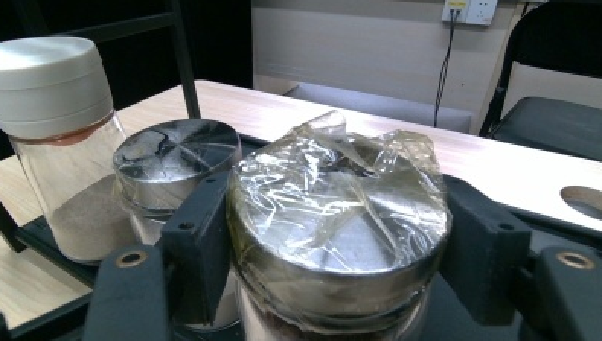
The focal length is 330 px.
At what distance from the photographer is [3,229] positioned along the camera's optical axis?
0.21 meters

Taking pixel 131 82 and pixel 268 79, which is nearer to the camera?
pixel 131 82

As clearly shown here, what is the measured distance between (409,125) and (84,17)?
108.7 centimetres

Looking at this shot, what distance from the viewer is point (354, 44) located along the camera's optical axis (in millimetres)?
1671

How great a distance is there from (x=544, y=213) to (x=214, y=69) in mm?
1428

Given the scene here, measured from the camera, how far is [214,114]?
554mm

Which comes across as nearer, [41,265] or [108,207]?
[108,207]

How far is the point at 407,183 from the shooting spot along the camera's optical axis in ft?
0.28

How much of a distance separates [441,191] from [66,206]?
0.573 feet

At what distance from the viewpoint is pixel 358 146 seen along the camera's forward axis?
98 mm

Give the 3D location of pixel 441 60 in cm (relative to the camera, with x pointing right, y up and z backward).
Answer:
(63.5, 50.0, -150.5)

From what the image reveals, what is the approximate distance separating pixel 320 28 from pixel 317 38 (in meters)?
0.06

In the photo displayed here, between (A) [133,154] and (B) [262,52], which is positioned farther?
(B) [262,52]

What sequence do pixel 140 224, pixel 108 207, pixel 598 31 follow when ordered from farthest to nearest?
pixel 598 31
pixel 108 207
pixel 140 224

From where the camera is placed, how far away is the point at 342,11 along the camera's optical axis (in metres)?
1.62

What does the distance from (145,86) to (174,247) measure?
126.6cm

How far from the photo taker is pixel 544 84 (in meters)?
1.32

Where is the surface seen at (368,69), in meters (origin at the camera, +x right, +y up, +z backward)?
(0.341, 0.515, -1.695)

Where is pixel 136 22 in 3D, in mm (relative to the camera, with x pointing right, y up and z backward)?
(-130, 118, -262)

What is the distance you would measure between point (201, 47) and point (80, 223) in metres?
1.41

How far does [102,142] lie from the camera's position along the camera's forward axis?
0.16 m

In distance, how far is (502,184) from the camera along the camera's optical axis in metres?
0.38

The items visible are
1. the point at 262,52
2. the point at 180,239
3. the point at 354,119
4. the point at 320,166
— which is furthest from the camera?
the point at 262,52
